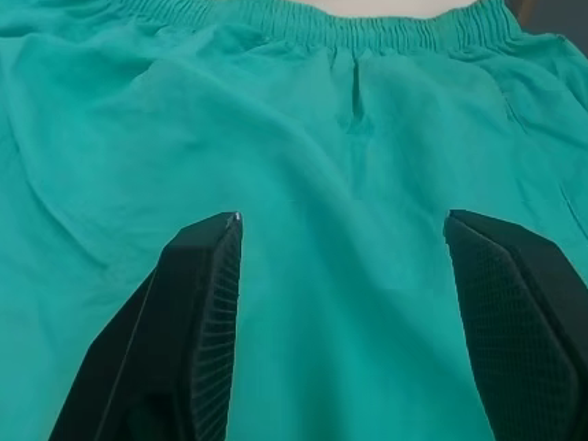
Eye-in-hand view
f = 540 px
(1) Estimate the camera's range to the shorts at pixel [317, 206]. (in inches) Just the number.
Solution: 7.6
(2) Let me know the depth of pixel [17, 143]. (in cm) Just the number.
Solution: 22.0
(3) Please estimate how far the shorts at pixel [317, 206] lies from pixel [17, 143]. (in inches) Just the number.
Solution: 5.0
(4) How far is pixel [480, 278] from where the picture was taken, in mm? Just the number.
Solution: 89
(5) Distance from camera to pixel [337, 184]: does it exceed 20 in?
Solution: nope
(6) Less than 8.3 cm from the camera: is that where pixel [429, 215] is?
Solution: nope
